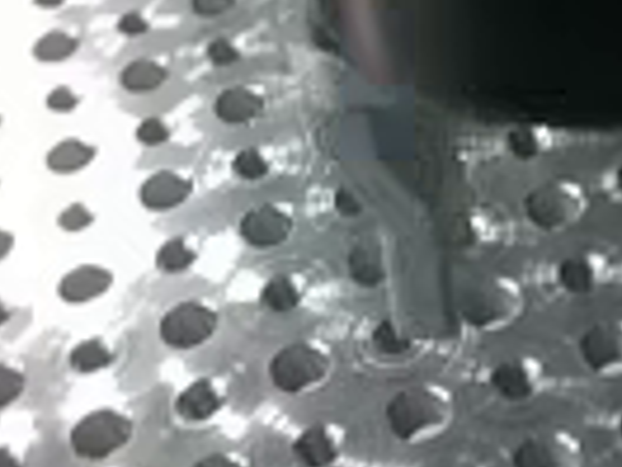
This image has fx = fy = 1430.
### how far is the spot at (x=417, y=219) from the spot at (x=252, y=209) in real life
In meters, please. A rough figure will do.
0.08 m

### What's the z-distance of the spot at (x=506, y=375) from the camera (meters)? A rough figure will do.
0.20 m

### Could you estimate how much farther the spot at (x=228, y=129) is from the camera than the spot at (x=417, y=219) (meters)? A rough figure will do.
0.09 m

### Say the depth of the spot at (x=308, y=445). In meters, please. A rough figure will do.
0.20 m

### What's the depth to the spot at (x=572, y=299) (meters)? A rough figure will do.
0.20 m

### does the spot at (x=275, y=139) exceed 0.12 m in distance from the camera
yes

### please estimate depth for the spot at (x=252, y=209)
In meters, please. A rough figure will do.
0.23 m

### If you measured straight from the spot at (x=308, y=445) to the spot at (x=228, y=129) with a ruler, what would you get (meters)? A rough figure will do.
0.07 m

